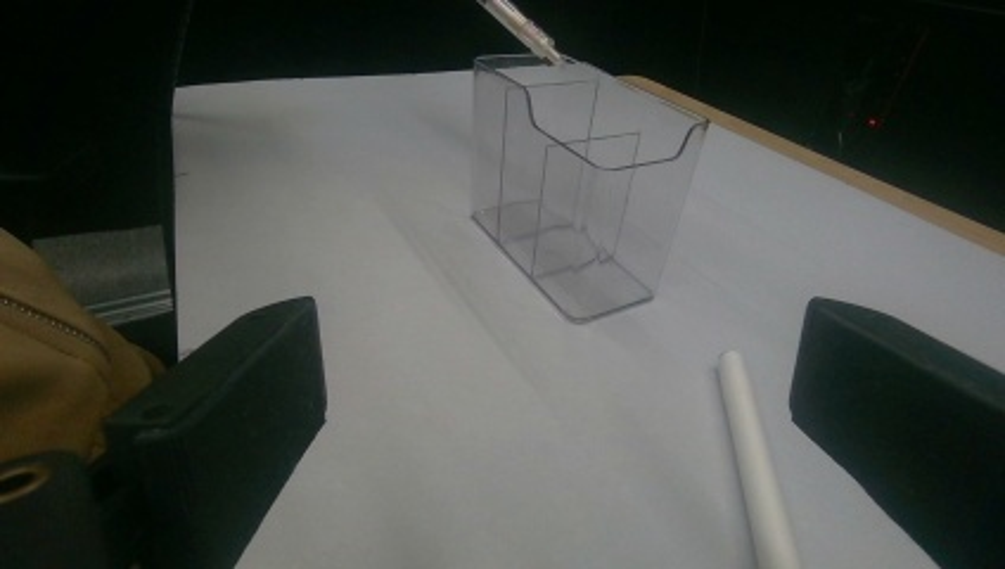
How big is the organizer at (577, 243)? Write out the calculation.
True size ≈ 12.4 cm
Opposite edges: (535, 283), (598, 69)
Size in pixels = √((598 − 535)² + (283 − 69)²) = 223 px
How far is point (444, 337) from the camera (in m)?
0.252
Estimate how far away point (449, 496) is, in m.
0.185
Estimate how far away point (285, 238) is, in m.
0.310
